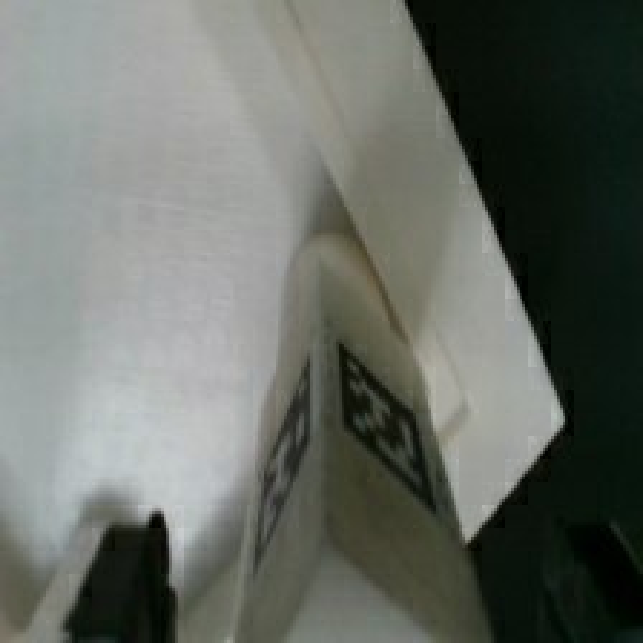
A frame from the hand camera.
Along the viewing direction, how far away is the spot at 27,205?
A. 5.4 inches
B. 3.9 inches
A
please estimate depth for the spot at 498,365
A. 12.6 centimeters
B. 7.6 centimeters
A
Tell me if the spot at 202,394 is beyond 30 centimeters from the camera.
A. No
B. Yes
A
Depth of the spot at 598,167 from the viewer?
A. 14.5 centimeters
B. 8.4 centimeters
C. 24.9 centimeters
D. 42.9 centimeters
A
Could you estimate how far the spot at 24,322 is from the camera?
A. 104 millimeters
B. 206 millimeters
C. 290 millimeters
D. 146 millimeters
D
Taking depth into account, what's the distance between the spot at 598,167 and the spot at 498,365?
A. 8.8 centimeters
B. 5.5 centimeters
B
